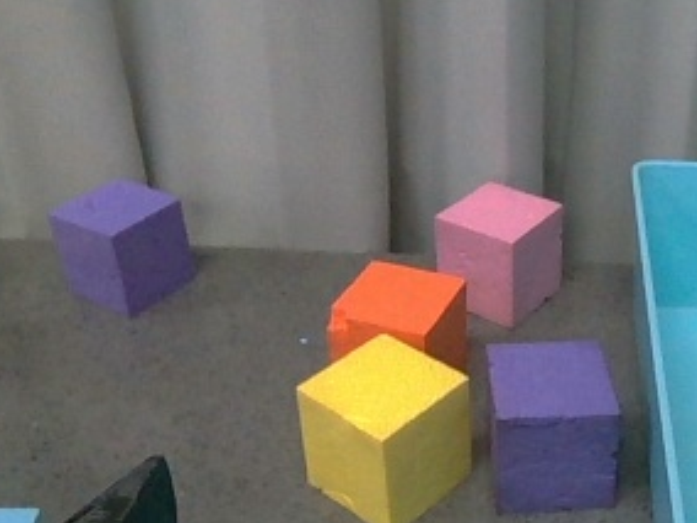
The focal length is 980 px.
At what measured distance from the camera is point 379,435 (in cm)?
43.4

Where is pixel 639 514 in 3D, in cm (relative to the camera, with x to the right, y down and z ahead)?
(14.1, 12.3, 45.9)

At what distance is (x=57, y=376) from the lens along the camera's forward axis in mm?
607

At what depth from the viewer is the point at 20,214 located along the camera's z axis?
2.450 ft

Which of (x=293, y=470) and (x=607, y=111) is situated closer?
(x=293, y=470)

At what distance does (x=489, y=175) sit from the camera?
2.165 ft

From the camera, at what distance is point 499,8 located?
0.596 metres

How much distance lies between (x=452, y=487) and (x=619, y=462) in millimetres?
88

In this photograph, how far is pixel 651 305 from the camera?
0.441 meters

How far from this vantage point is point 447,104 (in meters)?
0.655

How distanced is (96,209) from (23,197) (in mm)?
95

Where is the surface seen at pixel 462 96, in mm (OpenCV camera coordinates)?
(76, -109, 644)

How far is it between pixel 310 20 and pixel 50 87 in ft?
0.601

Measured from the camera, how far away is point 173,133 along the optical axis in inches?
28.00

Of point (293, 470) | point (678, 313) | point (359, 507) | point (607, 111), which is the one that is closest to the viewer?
point (359, 507)

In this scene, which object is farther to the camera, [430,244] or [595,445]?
[430,244]

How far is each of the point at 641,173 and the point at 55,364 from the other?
0.373 metres

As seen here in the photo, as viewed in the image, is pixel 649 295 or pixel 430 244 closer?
pixel 649 295

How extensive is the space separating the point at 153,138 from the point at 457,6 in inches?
9.59

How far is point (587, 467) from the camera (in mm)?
451

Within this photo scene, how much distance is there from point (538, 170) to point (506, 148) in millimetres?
34

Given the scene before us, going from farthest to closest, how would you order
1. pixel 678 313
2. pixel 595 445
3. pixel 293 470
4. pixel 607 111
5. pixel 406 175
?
pixel 406 175 > pixel 607 111 > pixel 678 313 > pixel 293 470 > pixel 595 445

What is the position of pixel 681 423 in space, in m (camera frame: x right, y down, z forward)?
(0.181, 0.088, 0.513)
